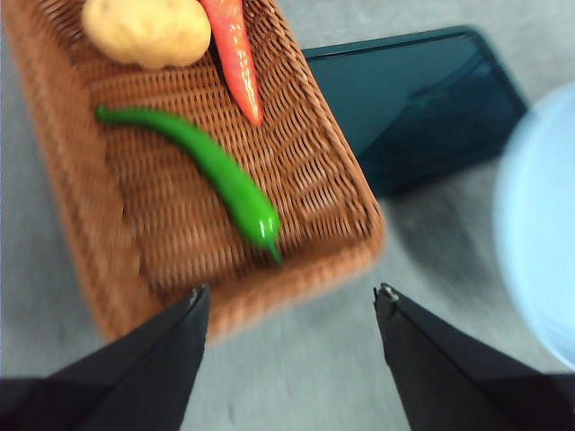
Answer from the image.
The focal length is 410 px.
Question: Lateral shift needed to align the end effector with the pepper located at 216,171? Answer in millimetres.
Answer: left by 57 millimetres

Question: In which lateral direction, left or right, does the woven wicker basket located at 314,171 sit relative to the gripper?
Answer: right

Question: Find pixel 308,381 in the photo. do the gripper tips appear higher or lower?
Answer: higher

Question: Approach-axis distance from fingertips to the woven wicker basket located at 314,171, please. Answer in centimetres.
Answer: 19.6 centimetres

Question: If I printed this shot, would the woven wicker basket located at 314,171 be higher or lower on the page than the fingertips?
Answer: higher

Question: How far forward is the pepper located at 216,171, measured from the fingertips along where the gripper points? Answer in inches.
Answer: 6.9 inches

